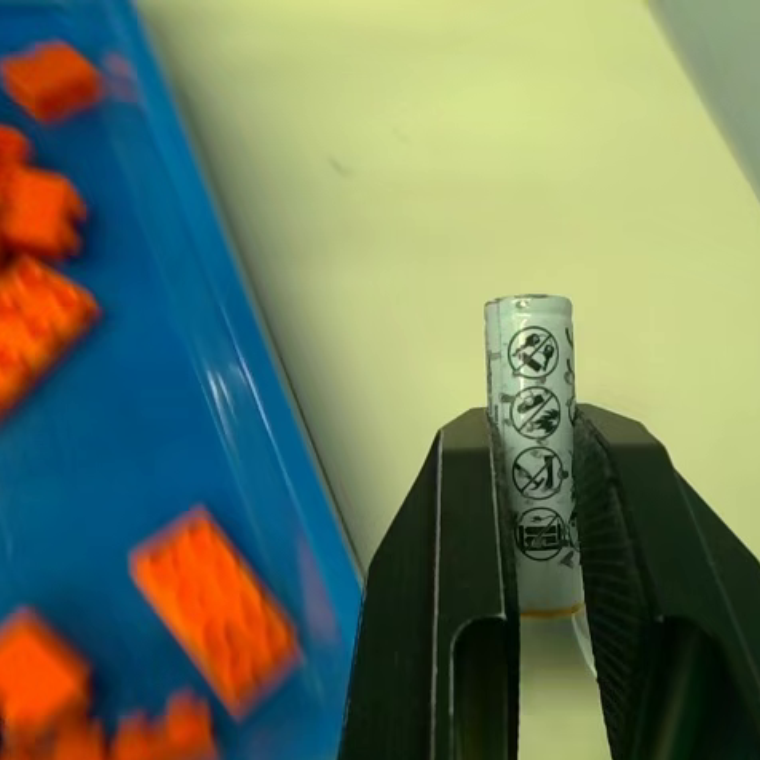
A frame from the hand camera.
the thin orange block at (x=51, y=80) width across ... 37 mm.
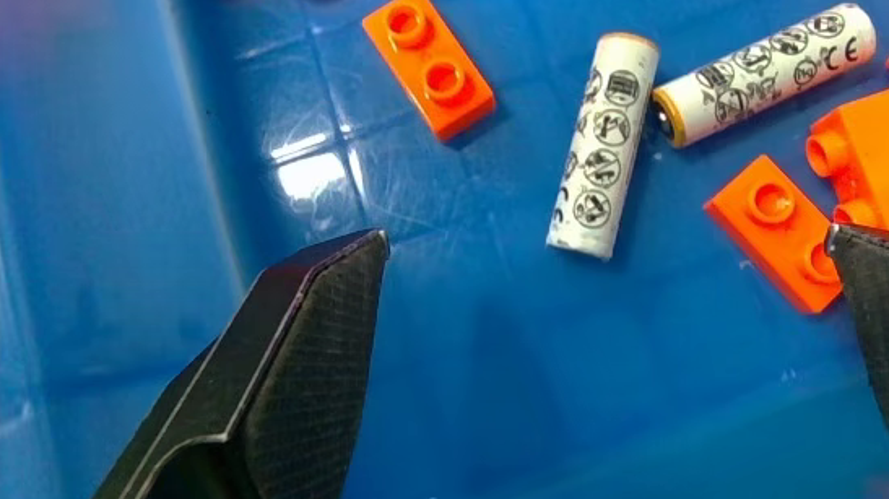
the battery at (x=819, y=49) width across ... 13 mm.
